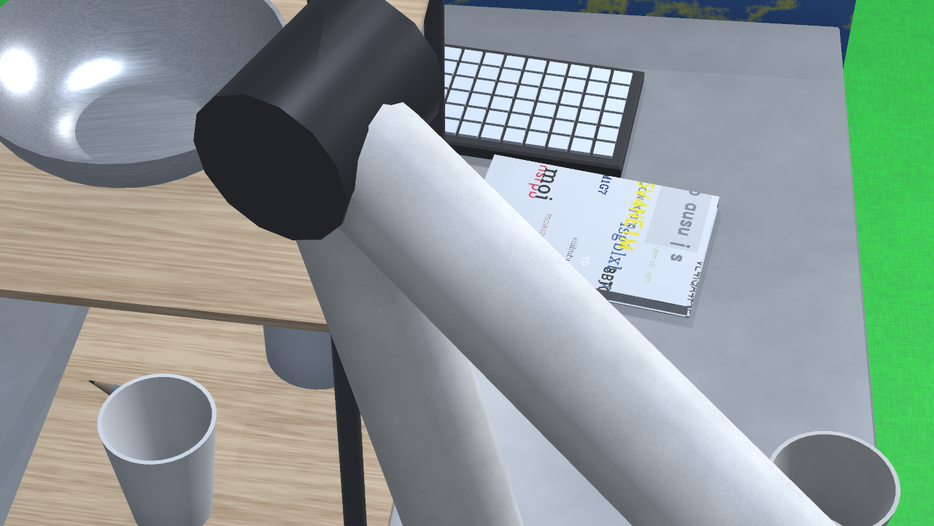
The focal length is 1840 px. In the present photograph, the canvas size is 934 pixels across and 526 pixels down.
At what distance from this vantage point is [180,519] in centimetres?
124.1

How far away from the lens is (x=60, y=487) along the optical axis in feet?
4.23

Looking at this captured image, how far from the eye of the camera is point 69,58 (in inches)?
44.08

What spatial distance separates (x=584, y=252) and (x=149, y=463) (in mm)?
421

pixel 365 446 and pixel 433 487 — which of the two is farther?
pixel 365 446

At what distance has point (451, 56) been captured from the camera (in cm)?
161.4

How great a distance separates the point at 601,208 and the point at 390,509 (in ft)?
1.11

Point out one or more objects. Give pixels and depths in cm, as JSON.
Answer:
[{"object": "bowl", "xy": [120, 82], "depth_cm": 112.3}]

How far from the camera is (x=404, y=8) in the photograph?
1.18 m

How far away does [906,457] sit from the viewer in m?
2.12

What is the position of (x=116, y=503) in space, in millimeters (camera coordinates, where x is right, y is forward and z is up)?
(-244, 1280, -167)

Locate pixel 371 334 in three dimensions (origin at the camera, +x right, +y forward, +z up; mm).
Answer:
(-43, 833, -32)

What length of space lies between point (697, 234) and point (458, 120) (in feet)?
0.76

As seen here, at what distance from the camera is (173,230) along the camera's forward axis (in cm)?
103.8

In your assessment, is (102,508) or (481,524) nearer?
(481,524)

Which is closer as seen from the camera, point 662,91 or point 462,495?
point 462,495

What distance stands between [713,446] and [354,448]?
1.200 ft

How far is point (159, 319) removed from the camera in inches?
55.28
